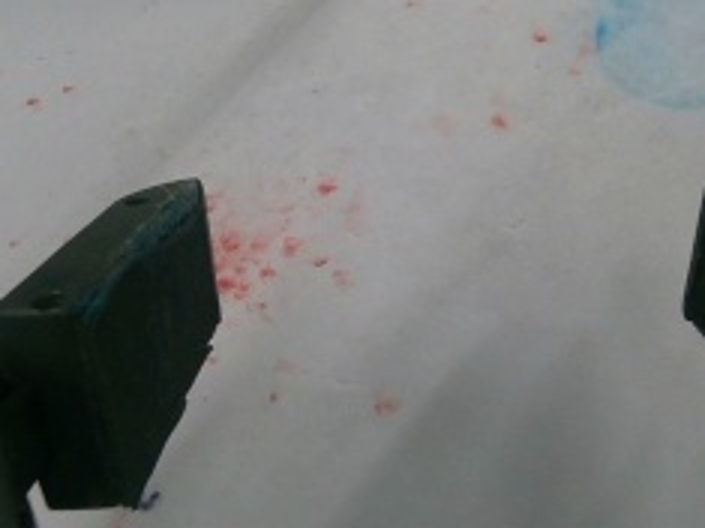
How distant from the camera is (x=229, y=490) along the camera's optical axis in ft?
0.441

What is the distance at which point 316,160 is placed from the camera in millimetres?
170

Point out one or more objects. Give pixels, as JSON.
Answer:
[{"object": "blue chalky ring", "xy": [691, 31]}]

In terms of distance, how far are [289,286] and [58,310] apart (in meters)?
0.083

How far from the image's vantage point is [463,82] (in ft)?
0.552

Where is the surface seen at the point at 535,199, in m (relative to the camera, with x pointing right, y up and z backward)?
(0.042, 0.015, -0.145)

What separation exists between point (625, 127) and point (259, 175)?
9.2cm

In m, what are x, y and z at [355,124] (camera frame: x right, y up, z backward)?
(0.001, 0.037, -0.172)

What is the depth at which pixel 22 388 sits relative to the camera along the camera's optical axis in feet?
0.247

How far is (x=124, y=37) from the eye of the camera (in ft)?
0.717

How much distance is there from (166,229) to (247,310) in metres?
0.064

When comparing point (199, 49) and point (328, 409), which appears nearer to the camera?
point (328, 409)

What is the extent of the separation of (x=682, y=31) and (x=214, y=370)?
14.0cm

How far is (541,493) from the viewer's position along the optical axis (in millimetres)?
116

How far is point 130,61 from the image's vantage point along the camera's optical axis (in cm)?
21.2

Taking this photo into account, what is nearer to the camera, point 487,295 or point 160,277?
point 160,277

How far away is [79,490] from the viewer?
79 millimetres

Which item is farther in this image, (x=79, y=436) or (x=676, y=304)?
(x=676, y=304)
